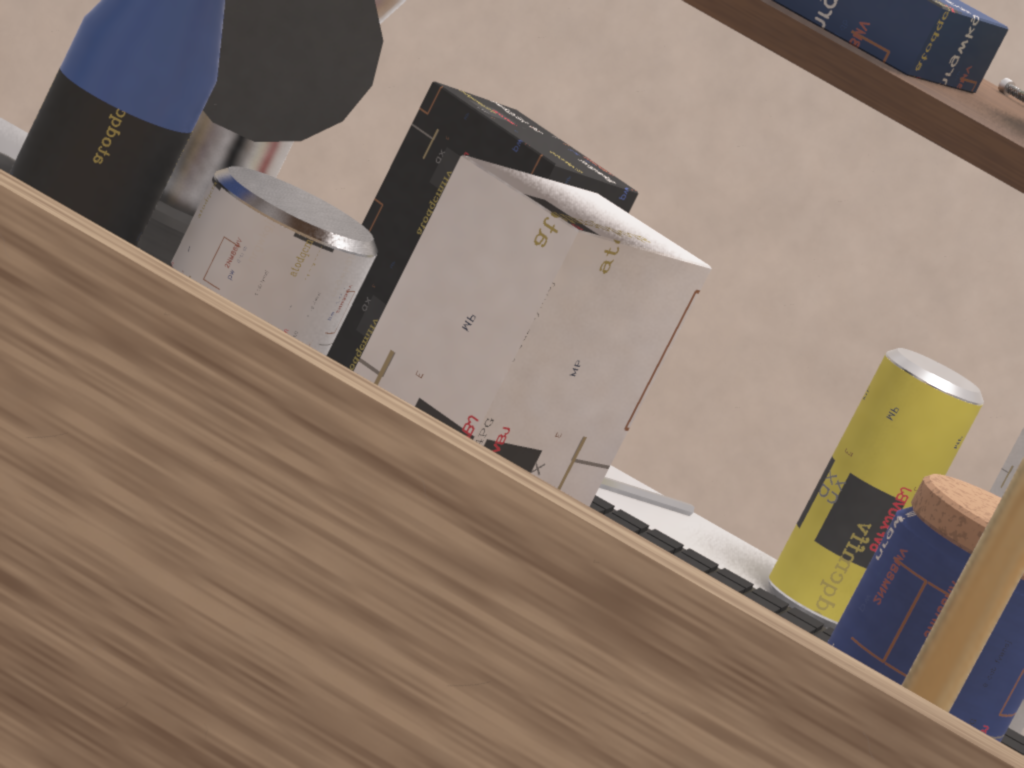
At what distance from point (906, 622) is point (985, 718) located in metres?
0.053

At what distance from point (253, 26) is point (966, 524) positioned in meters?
0.502

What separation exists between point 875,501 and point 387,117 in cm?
264.8

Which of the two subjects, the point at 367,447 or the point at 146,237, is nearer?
the point at 367,447

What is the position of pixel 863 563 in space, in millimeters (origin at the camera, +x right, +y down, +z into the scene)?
(170, 87, 2132)

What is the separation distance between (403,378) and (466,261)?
0.054 meters

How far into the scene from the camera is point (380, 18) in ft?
7.103

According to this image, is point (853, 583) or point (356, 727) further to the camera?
point (853, 583)

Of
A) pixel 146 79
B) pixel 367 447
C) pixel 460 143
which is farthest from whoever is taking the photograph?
pixel 460 143

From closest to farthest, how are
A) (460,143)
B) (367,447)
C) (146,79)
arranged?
(367,447), (146,79), (460,143)

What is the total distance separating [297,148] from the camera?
476.2 centimetres

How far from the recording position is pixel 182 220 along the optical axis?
2.137 metres

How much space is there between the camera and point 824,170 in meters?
4.606

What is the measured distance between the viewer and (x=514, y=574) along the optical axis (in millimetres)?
1320

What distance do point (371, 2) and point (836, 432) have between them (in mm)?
2540

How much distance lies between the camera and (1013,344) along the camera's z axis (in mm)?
4563

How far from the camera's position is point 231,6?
6.938 ft

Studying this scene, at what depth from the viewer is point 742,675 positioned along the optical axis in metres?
1.300

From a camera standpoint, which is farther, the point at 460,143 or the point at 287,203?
the point at 460,143

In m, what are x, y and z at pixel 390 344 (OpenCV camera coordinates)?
(-0.049, -0.016, 1.774)

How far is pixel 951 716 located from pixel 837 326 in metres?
3.323

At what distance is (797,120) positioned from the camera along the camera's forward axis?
461.0 centimetres

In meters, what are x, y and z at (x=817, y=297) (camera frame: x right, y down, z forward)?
(0.320, -0.090, 4.616)
